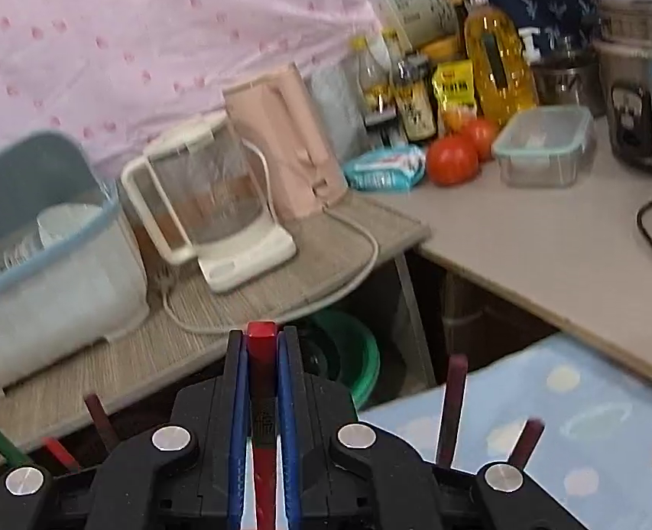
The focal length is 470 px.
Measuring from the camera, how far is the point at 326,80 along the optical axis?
94.8cm

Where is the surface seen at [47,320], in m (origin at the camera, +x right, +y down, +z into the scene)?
(-0.375, 0.083, 0.565)

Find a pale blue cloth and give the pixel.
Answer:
(643, 480)

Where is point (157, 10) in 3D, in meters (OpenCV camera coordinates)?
(-0.291, -0.454, 0.721)

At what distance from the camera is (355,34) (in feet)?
3.104

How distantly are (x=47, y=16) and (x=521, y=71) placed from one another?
0.845 metres

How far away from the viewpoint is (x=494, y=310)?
2.581 ft

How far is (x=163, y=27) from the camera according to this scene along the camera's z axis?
739 mm

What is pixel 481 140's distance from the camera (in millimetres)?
766

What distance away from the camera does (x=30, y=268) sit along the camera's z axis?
519mm

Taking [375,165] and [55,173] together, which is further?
[375,165]

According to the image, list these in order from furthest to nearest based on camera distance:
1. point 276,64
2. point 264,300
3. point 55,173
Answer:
point 276,64
point 55,173
point 264,300

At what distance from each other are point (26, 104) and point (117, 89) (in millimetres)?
170

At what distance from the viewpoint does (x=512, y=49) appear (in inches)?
28.73

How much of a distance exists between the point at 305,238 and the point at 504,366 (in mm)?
366

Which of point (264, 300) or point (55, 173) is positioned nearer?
point (264, 300)

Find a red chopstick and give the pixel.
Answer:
[263, 450]

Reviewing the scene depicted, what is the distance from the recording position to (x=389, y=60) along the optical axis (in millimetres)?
949

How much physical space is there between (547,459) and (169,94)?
31.57 inches
